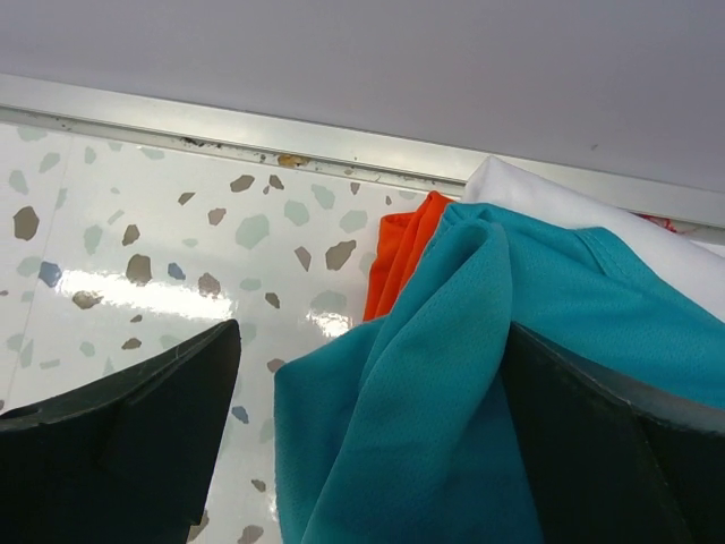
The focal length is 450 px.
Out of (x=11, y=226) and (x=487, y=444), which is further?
(x=11, y=226)

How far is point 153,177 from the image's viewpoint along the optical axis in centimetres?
24.8

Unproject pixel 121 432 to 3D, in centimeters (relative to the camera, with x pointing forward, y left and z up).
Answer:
(7.9, 4.5, -2.7)

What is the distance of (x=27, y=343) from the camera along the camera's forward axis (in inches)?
9.42

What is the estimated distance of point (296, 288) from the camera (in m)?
0.24

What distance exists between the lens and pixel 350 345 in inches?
5.65

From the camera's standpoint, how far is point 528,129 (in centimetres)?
25.9

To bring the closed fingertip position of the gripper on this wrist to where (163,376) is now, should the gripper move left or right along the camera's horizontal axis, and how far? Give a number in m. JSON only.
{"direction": "left", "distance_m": 0.044}

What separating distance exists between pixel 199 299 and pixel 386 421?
163 mm

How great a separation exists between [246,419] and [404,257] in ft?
0.40

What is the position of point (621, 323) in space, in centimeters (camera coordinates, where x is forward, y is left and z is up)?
(13.9, -7.8, -1.4)

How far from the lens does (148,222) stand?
24.5 centimetres

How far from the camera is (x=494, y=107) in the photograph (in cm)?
25.7

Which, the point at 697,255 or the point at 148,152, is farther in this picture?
the point at 148,152

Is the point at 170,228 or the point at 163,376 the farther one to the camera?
the point at 170,228

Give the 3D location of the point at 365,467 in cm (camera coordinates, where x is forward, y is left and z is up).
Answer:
(11.1, 0.2, -4.7)

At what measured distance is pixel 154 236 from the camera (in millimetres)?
245

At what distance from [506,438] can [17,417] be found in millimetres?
111

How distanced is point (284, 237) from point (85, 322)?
0.387ft

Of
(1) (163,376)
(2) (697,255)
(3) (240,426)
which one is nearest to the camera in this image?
(1) (163,376)

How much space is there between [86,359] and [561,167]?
0.29 metres

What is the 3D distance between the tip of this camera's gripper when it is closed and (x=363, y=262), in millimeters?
98

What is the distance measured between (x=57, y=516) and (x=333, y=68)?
9.80 inches

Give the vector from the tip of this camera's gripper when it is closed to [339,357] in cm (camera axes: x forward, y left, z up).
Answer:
(-0.8, 0.9, -0.7)

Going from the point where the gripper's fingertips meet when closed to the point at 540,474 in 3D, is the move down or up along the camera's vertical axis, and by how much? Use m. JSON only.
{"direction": "down", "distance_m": 0.032}

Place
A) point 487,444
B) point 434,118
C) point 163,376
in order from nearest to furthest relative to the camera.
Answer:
point 163,376, point 487,444, point 434,118

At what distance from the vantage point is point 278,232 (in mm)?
245
